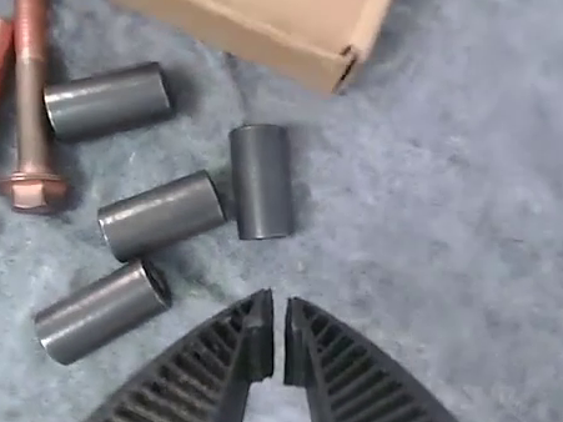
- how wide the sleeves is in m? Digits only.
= 0.017
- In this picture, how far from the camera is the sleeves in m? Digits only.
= 0.164
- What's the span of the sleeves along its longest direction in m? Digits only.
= 0.035
